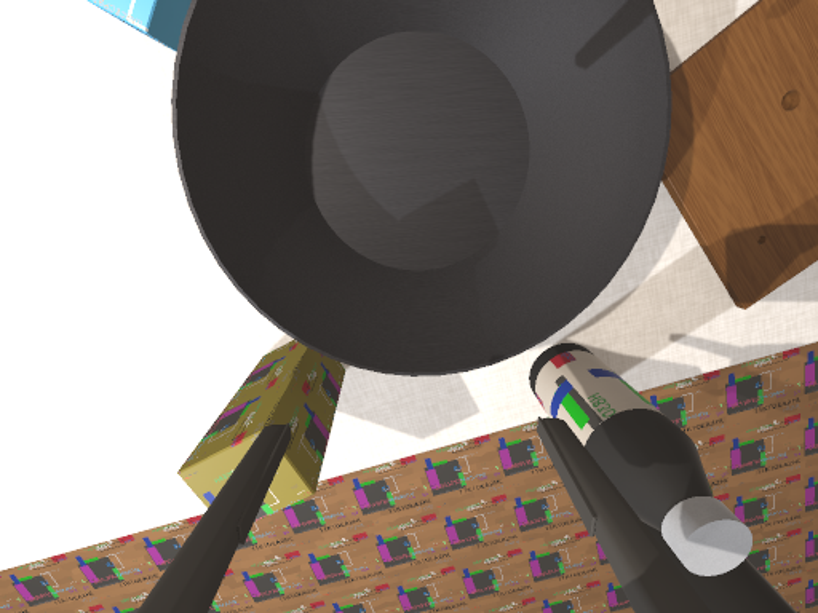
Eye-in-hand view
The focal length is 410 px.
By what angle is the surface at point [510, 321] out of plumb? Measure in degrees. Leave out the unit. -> 32
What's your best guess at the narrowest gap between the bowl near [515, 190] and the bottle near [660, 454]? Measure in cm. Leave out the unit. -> 4.9
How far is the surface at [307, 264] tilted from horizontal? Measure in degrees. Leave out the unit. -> 54
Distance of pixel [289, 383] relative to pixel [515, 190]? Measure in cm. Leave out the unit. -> 18.7
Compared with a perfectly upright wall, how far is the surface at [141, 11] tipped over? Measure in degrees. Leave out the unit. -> 89
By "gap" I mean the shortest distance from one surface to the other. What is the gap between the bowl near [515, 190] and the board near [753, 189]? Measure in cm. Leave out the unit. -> 4.8
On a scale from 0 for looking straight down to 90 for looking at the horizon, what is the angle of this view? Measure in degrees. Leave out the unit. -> 17
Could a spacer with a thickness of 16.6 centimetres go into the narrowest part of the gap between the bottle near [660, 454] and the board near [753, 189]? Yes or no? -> No
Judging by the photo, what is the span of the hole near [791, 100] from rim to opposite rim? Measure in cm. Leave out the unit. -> 1.2
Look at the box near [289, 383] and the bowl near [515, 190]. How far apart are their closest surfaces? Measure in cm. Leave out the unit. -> 1.7
